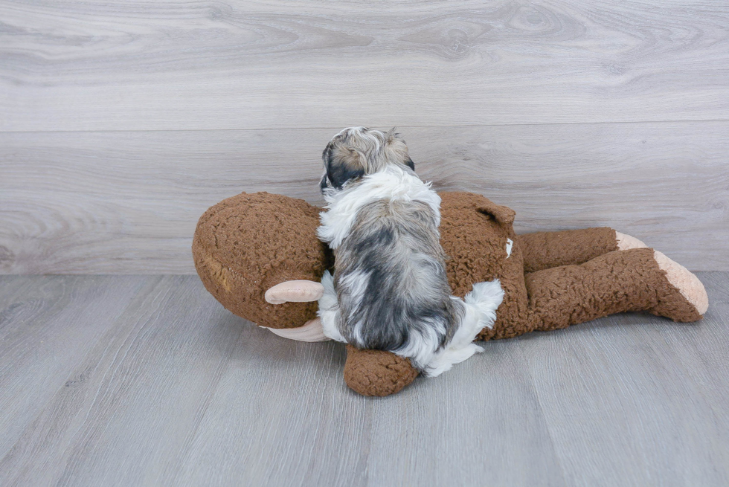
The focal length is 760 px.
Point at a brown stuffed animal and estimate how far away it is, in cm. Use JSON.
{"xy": [475, 248], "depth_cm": 88.2}
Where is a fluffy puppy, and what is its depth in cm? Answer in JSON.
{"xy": [392, 259], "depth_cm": 80.8}
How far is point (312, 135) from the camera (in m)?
0.999
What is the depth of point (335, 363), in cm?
88.1
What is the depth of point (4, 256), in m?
1.130
